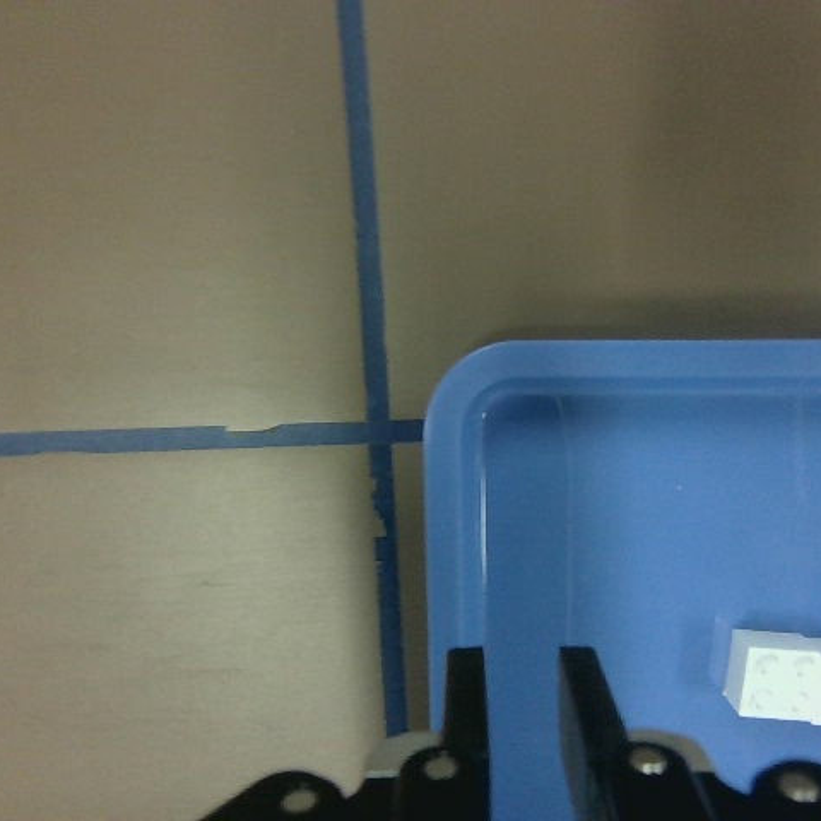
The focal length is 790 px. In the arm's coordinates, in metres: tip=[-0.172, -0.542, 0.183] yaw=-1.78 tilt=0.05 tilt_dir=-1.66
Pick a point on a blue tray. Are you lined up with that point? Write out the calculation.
Blue tray: at (638, 500)
Going straight down, the gripper lands at: (475, 511)
Error right in the picture ≈ 0.072 m
Error up in the picture ≈ -0.001 m
Picture right, in the arm's axes = (cos(yaw), sin(yaw)) = (cos(-1.78), sin(-1.78)) = (-0.208, -0.978)
Picture up, in the arm's axes = (-sin(yaw), cos(yaw)) = (0.978, -0.208)
Move = error right · picture right + error up · picture up = 0.072 · (-0.208, -0.978) + (-0.001) · (0.978, -0.208) = (-0.016, -0.070) m
New position = tip + move = (-0.172, -0.542) + (-0.016, -0.070) = (-0.188, -0.612) m
Distance to move = √((-0.016)² + (-0.070)²) = 0.072 m
Lined up (within 0.02 m)? 0.072 ≥ 0.02, so no
